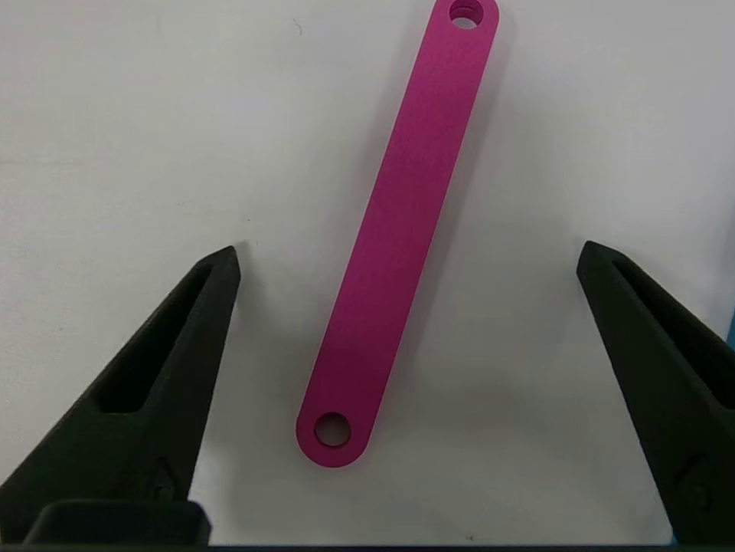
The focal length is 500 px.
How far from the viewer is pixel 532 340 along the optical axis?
0.416 ft

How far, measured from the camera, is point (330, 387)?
0.119m

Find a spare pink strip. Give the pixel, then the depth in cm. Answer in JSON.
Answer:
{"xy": [397, 238], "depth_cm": 12.5}

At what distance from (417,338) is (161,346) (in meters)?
0.061

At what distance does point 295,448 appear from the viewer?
0.125 metres

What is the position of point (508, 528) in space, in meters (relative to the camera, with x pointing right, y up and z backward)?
(0.035, -0.062, -0.120)

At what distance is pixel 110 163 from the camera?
13.7 cm

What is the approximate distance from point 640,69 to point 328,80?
8.6 centimetres

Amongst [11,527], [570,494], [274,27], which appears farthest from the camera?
[274,27]

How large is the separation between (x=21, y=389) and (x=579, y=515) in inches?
5.72

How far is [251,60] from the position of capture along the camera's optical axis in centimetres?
14.0

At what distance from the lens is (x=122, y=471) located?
0.229 feet

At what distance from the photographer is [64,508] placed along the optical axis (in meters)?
0.062

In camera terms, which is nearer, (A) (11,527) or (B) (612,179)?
(A) (11,527)

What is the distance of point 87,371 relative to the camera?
5.08 inches

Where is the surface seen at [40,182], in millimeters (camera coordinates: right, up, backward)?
(-90, 26, -137)

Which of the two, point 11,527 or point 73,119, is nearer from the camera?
point 11,527

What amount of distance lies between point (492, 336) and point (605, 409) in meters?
0.033
